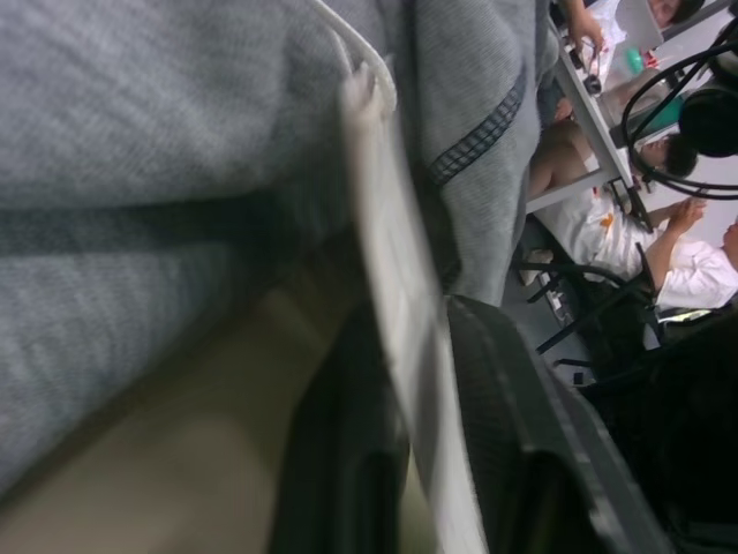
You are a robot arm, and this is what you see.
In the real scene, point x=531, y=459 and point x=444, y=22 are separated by 8.9 cm, point to point.
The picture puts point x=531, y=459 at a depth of 6.0 cm.
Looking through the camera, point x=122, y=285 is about 7.0 cm away.
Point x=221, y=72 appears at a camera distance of 6.3 cm.
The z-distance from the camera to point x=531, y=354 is 7.5 cm.
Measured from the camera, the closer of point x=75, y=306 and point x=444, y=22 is point x=75, y=306.
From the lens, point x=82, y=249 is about 6.6 cm away.
